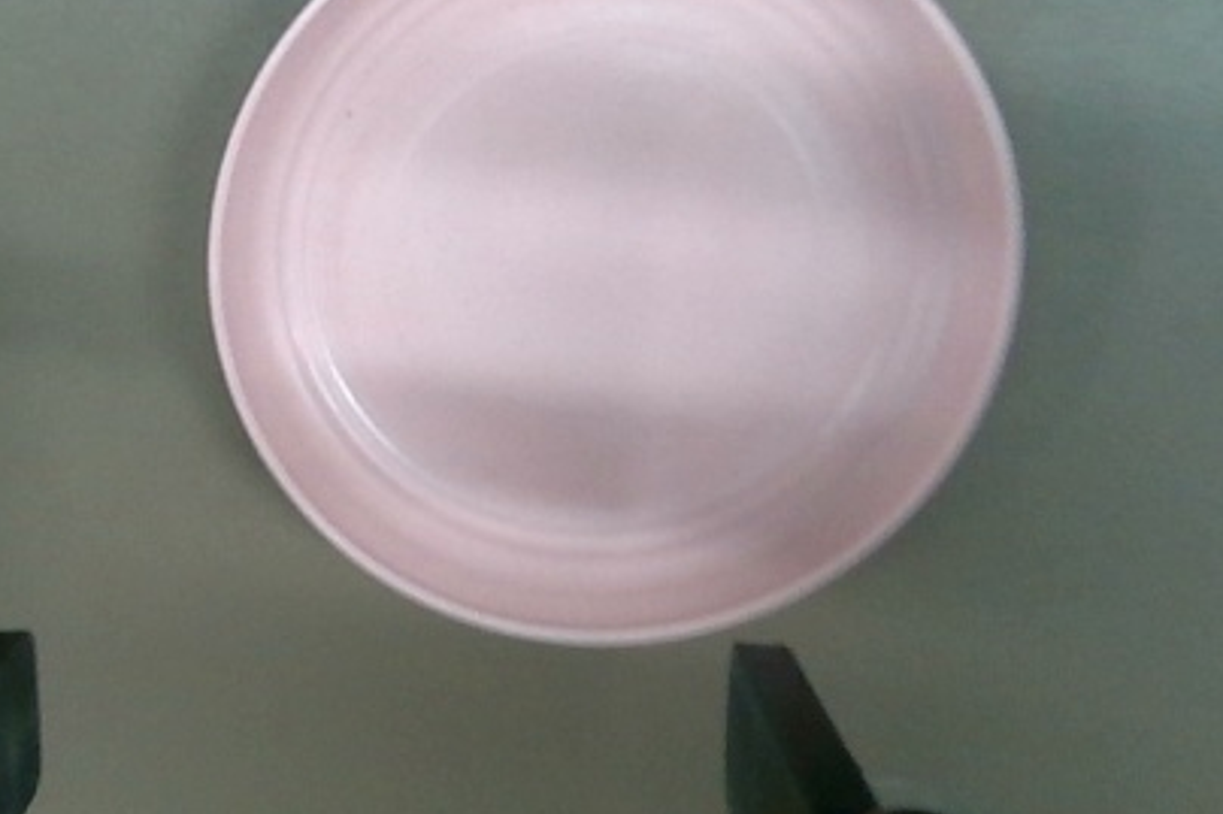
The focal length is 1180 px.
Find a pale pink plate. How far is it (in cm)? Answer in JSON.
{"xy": [616, 249], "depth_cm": 31.0}
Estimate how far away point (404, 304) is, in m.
0.315
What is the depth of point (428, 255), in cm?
31.1
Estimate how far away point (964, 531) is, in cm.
33.0
